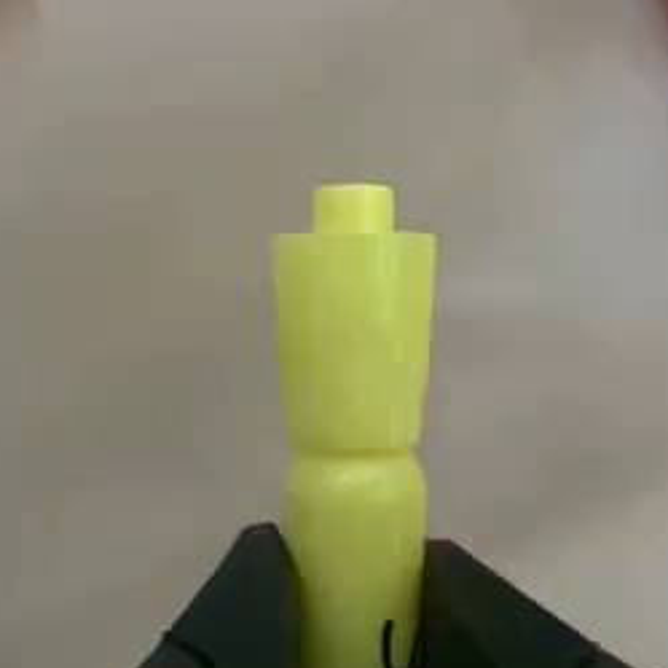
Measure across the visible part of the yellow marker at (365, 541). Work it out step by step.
Physical span ≈ 1.5 cm
Opposite edges: (288, 541), (422, 541)
Apparent span = 422 - 288 = 134 px
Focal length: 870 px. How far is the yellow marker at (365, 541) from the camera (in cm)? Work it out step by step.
Depth = focal length * physical span / apparent span = 870 * 1.5 / 134 = 9.7 cm
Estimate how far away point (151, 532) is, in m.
0.193
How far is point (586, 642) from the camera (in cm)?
7.7
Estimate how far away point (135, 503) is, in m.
0.192
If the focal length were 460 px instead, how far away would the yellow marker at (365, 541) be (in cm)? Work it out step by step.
Depth = focal length * physical span / apparent span = 460 * 1.5 / 134 = 5.1 cm
